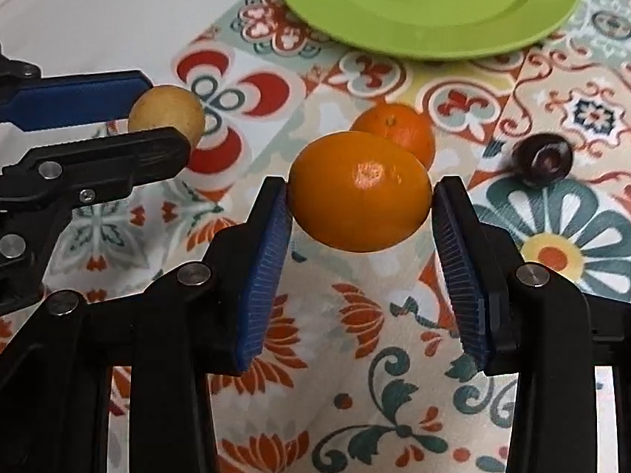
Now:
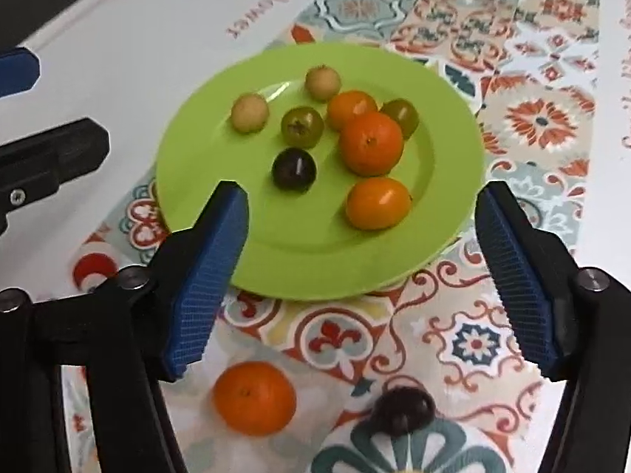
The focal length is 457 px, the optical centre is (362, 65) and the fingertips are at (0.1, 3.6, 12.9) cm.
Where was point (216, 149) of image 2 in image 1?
out of view
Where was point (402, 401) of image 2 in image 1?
[541, 142]
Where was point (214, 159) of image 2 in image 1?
out of view
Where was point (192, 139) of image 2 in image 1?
out of view
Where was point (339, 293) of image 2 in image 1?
[470, 50]
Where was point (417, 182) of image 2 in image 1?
out of view
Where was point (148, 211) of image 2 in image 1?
[262, 12]
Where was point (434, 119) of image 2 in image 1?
out of view
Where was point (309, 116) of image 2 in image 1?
out of view
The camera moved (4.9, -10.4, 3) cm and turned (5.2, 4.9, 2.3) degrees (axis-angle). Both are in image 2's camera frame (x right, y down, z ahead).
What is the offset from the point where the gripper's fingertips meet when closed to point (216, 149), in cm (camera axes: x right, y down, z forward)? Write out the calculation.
Same point in image 1: out of view, so can't triangulate
Estimated depth ≈ 30.7 cm
Right of the camera ≈ -10.4 cm
Down from the camera ≈ 5.9 cm
Offset = (right, down, depth) − fingertips = (-10.4, 5.9, 30.7) − (0.1, 3.6, 12.9) = (-10.5, 2.3, 17.8) cm
Between the fingers? no
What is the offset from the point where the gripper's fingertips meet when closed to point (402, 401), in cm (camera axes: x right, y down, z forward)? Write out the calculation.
Same point in image 1: (541, 142)
Lens distortion: too large to triangulate
Estimated depth ≈ 16.7 cm
Right of the camera ≈ 1.8 cm
Down from the camera ≈ 15.3 cm
Offset = (right, down, depth) − fingertips = (1.8, 15.3, 16.7) − (0.1, 3.6, 12.9) = (1.7, 11.7, 3.8) cm
Between the fingers? no
